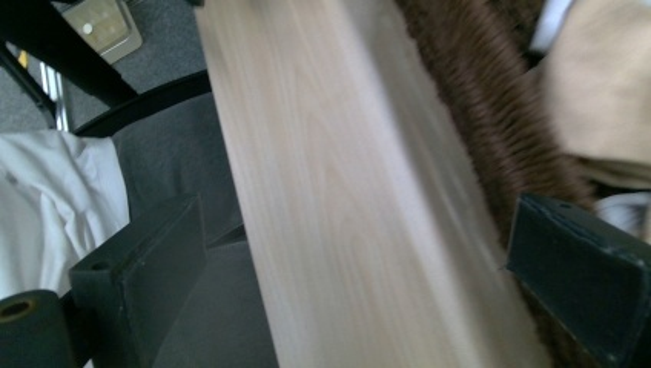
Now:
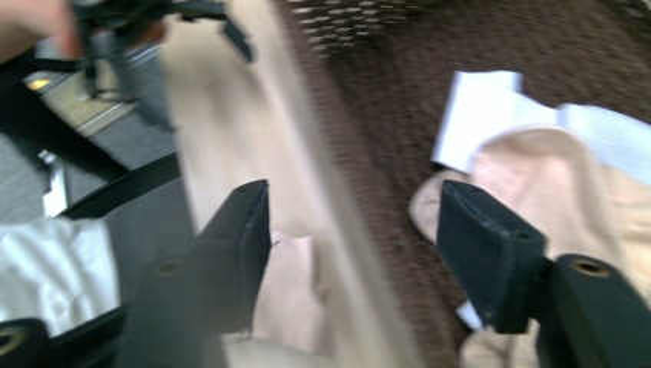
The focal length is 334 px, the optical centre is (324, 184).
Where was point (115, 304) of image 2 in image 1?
[126, 224]
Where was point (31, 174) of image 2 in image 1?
[36, 110]
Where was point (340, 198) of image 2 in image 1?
[404, 101]
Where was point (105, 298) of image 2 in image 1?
[114, 217]
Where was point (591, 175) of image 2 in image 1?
out of view
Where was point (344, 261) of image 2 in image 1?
[408, 174]
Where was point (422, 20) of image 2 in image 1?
out of view
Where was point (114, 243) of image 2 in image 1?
[124, 160]
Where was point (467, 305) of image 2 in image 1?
hidden
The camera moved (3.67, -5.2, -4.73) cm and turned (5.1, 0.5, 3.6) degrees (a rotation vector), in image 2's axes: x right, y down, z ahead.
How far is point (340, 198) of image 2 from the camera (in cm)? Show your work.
Same point in image 1: (404, 101)
Lens distortion: small
Without the rotation = (404, 101) rotated by (-5.1, -0.5, -3.6) degrees = (395, 127)
Shift in y = 127 - 198 = -71 px
Pixels from centre = 127 - 184 = -57 px
Depth = (focal length * move down - pixels from centre * move ahead) / shift = (334 * (-5.2) - (-57) * (-4.73)) / (-71) = (-1736.8 - 269.61) / (-71) = -2006.41 / (-71) = 28.3 cm
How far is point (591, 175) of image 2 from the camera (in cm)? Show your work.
Same point in image 1: out of view, so can't triangulate
Estimated depth: about 19.4 cm
